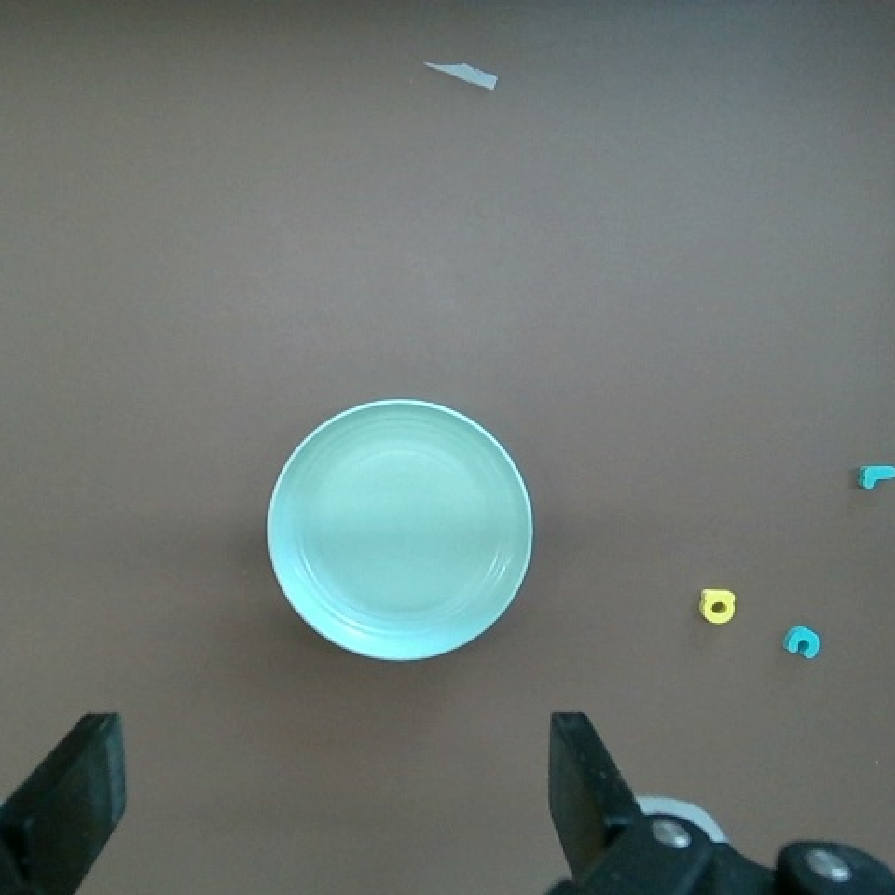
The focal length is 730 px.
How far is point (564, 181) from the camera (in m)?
0.537
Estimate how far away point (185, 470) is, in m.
0.561
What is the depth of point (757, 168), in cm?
53.5
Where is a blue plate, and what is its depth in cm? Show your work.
Position in the image: (401, 511)
Endpoints: (269, 529), (532, 529)
Size in pixels = 532 - 269 = 263 px
Physical size ≈ 19.7 cm
Depth = focal length · physical size / size in pixels = 730 · 19.7 / 263 = 54.7 cm
